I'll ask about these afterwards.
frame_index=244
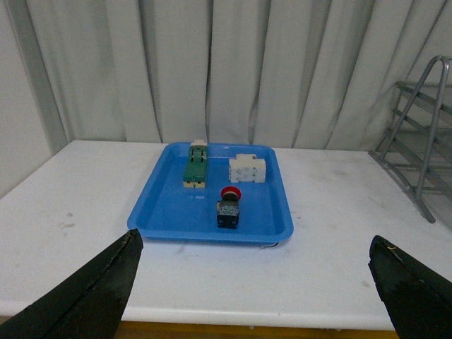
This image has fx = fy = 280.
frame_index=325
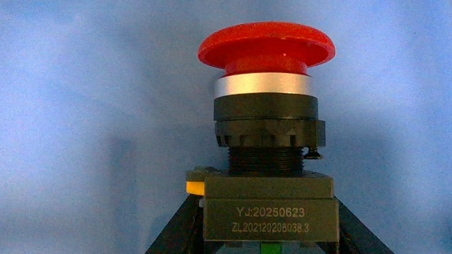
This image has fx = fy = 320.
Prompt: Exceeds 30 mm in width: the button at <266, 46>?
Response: No.

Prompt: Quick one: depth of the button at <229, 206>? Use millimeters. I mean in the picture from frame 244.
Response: The button at <229, 206> is at a depth of 476 mm.

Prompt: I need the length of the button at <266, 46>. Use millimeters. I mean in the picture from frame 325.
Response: Taking its longest dimension, the button at <266, 46> measures about 36 mm.

